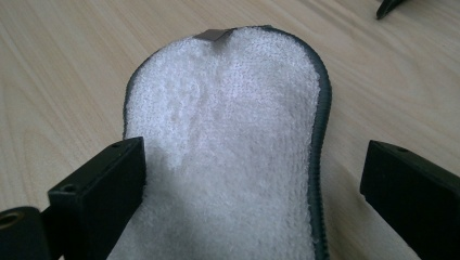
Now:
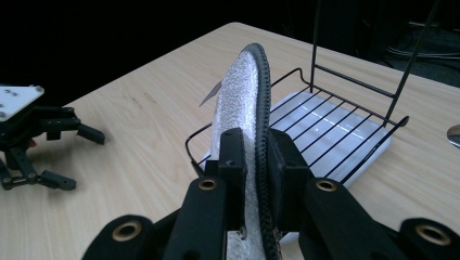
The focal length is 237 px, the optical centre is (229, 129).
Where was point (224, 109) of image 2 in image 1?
moved
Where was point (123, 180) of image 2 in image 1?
out of view
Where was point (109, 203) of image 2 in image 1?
out of view
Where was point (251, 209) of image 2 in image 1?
moved
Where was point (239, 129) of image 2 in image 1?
moved
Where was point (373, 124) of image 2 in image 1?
out of view
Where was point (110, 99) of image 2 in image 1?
out of view
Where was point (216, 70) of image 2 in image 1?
out of view
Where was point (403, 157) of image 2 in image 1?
out of view
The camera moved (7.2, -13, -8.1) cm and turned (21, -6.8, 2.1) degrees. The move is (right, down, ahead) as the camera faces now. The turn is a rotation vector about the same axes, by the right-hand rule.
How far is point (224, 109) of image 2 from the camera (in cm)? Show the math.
In image 1: it moved, so can't triangulate
Estimated depth ≈ 14.2 cm
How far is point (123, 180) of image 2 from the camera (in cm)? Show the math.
In image 1: out of view, so can't triangulate
Estimated depth ≈ 31.7 cm
